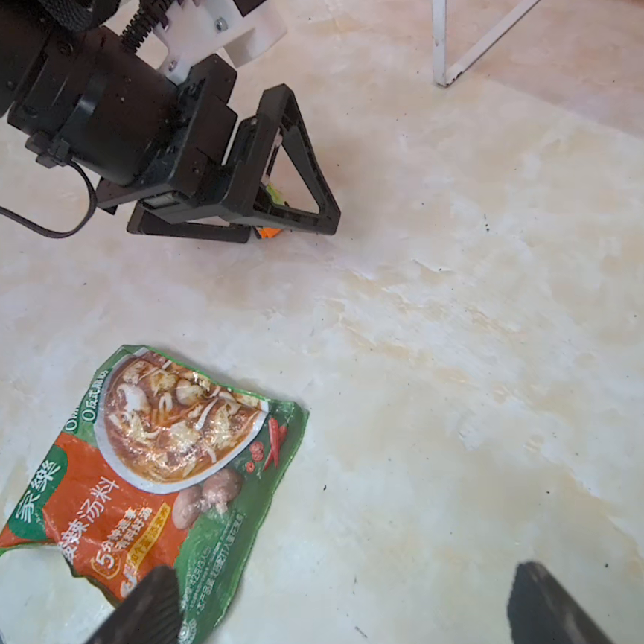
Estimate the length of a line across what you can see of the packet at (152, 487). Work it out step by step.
Actual size ≈ 12.1 cm
Edge pixels: (58, 434), (252, 544)
Apparent size = sqrt((252 - 58)^2 + (544 - 434)^2) = 223 px
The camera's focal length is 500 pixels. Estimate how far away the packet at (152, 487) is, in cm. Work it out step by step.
Depth = focal length * actual size / apparent size = 500 * 12.1 / 223 = 27.1 cm
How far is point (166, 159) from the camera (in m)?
0.23
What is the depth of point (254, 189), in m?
0.23
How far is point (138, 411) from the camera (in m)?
0.28
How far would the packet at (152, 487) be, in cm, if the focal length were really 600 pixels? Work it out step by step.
Depth = focal length * actual size / apparent size = 600 * 12.1 / 223 = 32.6 cm
